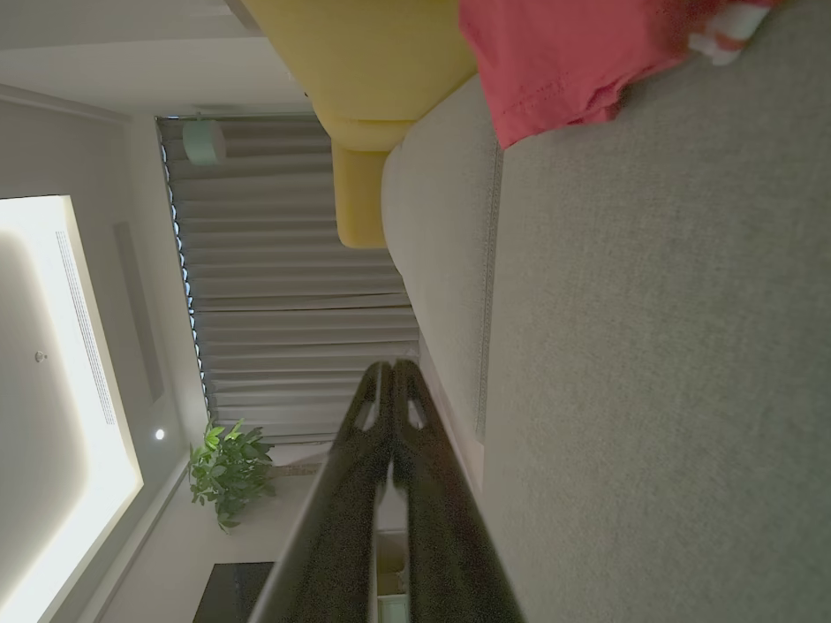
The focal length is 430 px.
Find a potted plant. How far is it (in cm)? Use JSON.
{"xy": [230, 473], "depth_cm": 338.9}
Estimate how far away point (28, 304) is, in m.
2.33
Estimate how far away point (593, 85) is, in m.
0.16
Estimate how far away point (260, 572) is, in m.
2.85
